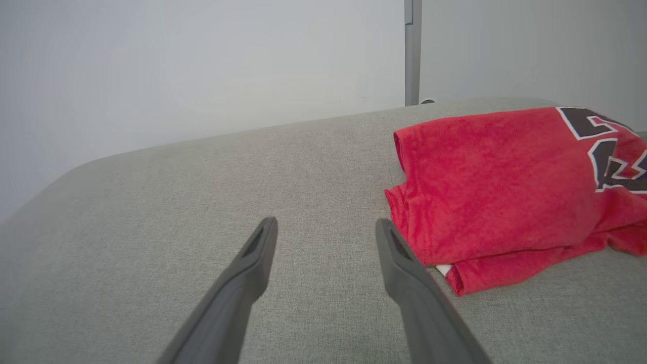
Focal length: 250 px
[request] How far away from the viewer does pixel (546,313) sit, in cm? Round it. Tell me briefly.
[reply] Looks like 17 centimeters.
[request] How far away from the viewer does pixel (466,169) sit, in cm? Round it. Tell me briefly.
[reply] Looks like 22 centimeters.
[request] How far away from the viewer does pixel (279,199) sit, in cm? Round it. Tell me briefly.
[reply] Looks like 30 centimeters.
